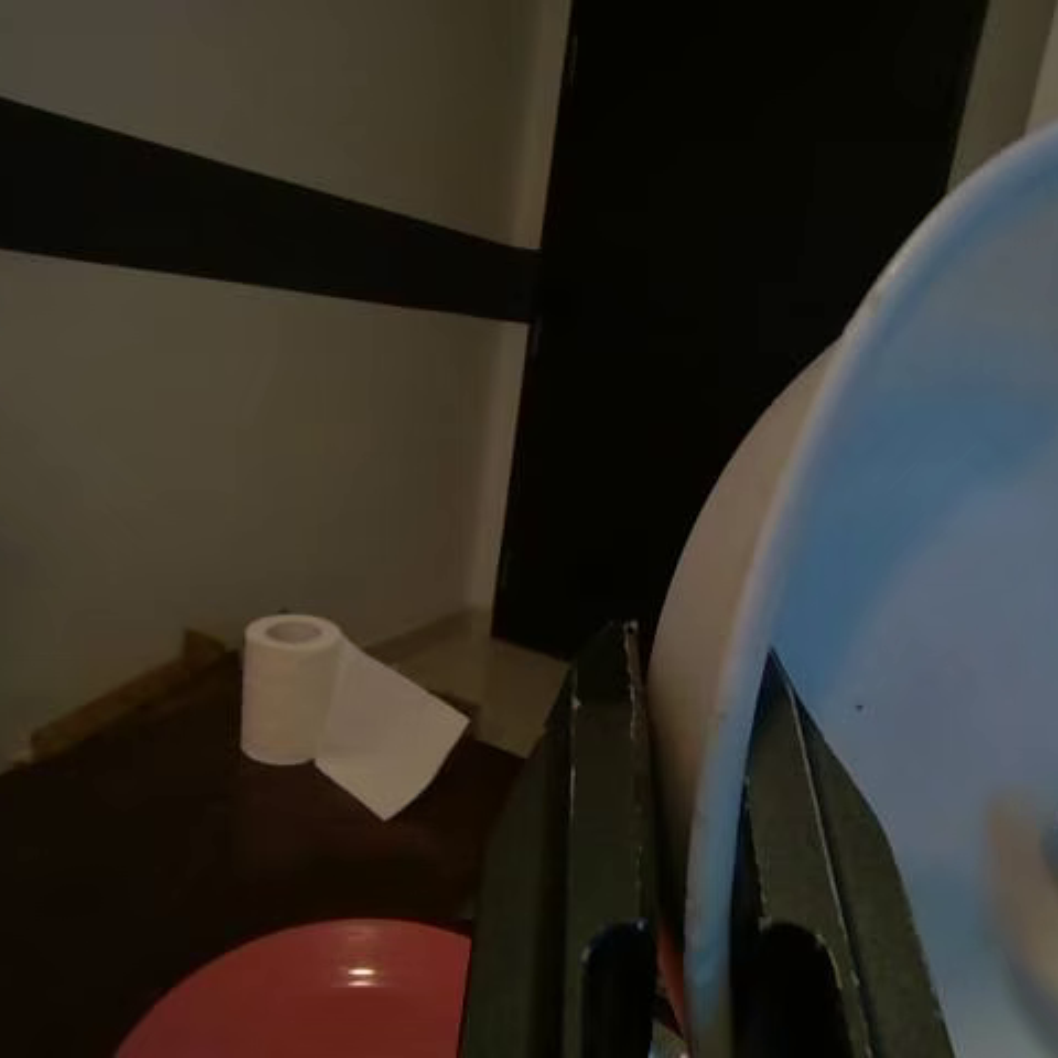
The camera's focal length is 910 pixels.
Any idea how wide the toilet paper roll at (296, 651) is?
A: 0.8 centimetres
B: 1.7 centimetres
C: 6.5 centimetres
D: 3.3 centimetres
C: 6.5 centimetres
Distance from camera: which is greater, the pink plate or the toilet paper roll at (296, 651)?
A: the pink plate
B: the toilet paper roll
B: the toilet paper roll
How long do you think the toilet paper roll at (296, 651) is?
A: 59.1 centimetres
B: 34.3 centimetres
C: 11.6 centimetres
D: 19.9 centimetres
C: 11.6 centimetres
